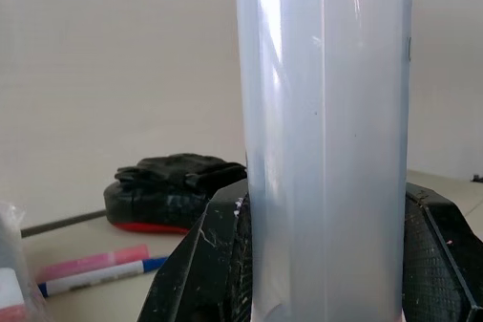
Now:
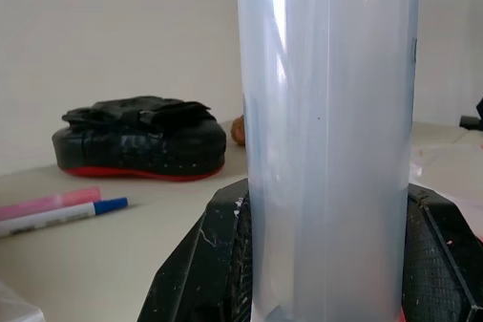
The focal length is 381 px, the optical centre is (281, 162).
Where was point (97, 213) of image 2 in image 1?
[146, 271]
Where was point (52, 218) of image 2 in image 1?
[105, 275]
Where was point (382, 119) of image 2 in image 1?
moved
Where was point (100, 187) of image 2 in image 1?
[148, 245]
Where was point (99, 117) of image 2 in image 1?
[148, 176]
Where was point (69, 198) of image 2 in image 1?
[120, 255]
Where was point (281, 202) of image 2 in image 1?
moved
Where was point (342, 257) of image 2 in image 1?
moved
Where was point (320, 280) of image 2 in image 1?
moved
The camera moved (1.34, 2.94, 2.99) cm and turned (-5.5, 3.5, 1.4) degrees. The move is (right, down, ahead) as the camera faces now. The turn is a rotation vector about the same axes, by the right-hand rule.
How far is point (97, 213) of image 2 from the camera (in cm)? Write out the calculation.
In image 1: (146, 271)
Lens distortion: small
Without the rotation = (146, 271) rotated by (5.5, -3.5, -1.4) degrees = (125, 238)
Parallax in x = 125 - 97 = 28 px
Pixels from centre = 125 - 281 = -156 px
Depth = (focal length · move right - pixels from centre · move ahead) / parallax = (381 · 1.34 - (-156) · 2.99) / 28 = (510.54 - (-466.44)) / 28 = 976.98 / 28 = 34.9 cm
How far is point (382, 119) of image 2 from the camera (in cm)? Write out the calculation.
In image 1: it moved, so can't triangulate
Depth by eye ≈ 7.0 cm
